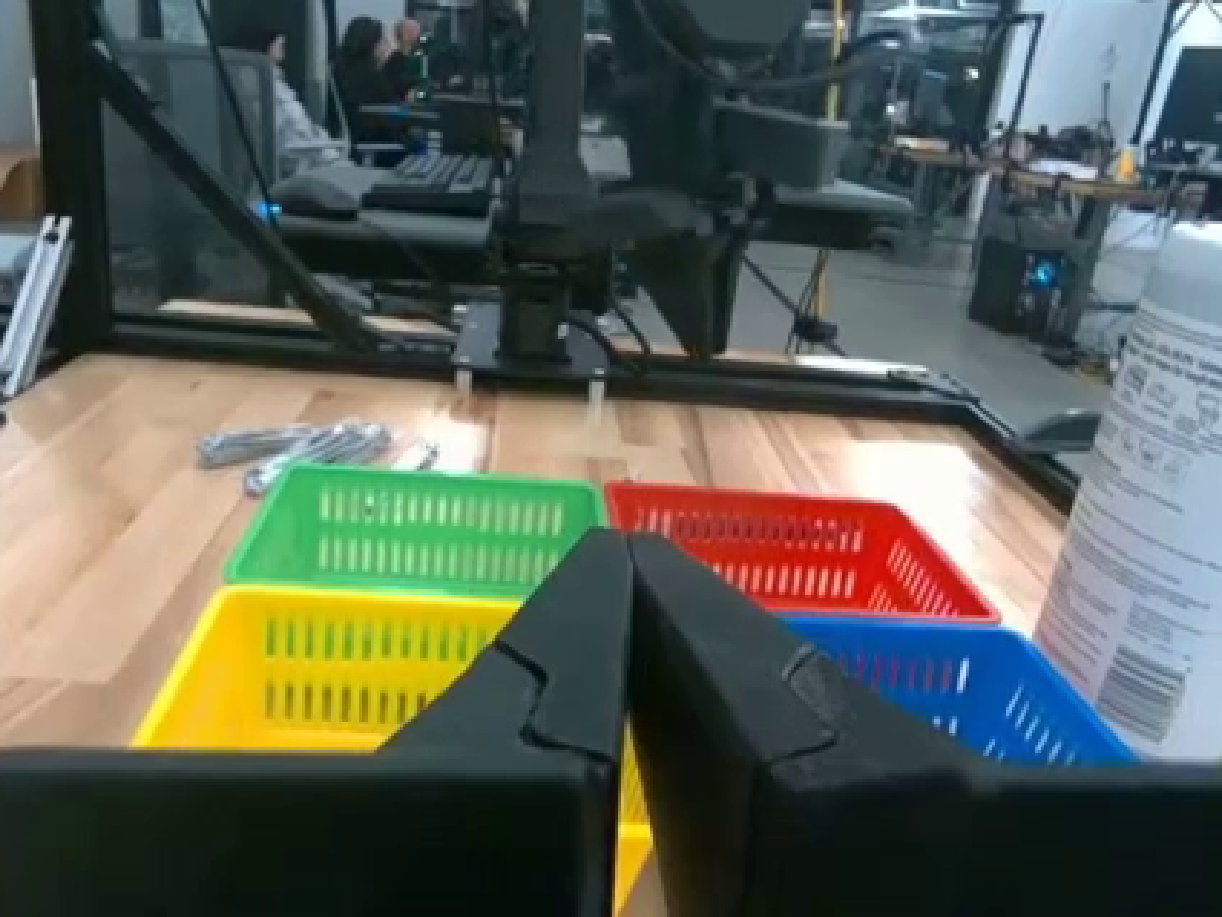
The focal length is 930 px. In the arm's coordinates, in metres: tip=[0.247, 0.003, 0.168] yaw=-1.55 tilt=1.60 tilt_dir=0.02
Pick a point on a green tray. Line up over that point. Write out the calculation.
Green tray: at (357, 530)
Spot straight below the gripper: below the image
Error right in the image ~ -0.089 m
Error up in the image ~ 0.311 m
Image right, in the arm's axes = (cos(yaw), sin(yaw)) = (cos(-1.55), sin(-1.55)) = (0.021, -1.000)
Image up, in the arm's axes = (-sin(yaw), cos(yaw)) = (1.000, 0.021)
Move = error right * image right + error up * image up = -0.089 * (0.021, -1.000) + 0.311 * (1.000, 0.021) = (0.309, 0.096) m
Target = tip + move = (0.247, 0.003) + (0.309, 0.096) = (0.556, 0.099) m
Distance to move = sqrt(0.309**2 + 0.096**2) = 0.324 m
Already lined up (within 0.02 m)? 0.324 >= 0.02, so no
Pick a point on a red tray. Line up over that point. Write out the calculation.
Red tray: at (823, 556)
Spot straight below the gripper: below the image
Error right in the image ~ 0.144 m
Error up in the image ~ 0.323 m
Image right, in the arm's axes = (cos(yaw), sin(yaw)) = (cos(-1.55), sin(-1.55)) = (0.021, -1.000)
Image up, in the arm's axes = (-sin(yaw), cos(yaw)) = (1.000, 0.021)
Move = error right * image right + error up * image up = 0.144 * (0.021, -1.000) + 0.323 * (1.000, 0.021) = (0.326, -0.137) m
Target = tip + move = (0.247, 0.003) + (0.326, -0.137) = (0.573, -0.134) m
Distance to move = sqrt(0.326**2 + (-0.137)**2) = 0.354 m
Already lined up (within 0.02 m)? 0.354 >= 0.02, so no
